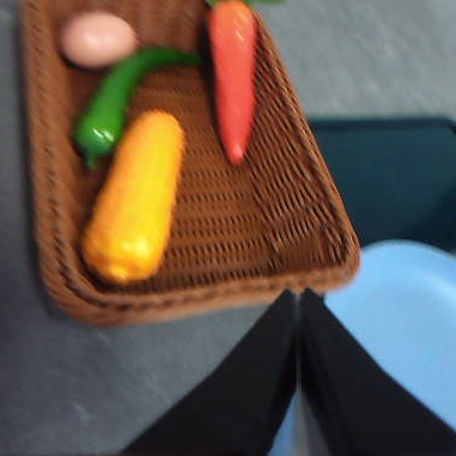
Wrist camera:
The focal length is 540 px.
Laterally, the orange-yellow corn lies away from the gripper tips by 100 millimetres to the left.
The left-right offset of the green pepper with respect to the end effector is 131 millimetres to the left.
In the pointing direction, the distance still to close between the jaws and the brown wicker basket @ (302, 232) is 250 millimetres.
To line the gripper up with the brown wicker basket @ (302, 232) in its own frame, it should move 1 millimetre to the right and 108 millimetres down.
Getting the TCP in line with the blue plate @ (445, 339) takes 118 millimetres to the right and 209 millimetres down.
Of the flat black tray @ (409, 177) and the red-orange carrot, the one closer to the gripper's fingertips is the red-orange carrot.
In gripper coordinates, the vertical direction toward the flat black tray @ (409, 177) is down.
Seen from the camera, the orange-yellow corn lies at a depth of 332 millimetres.
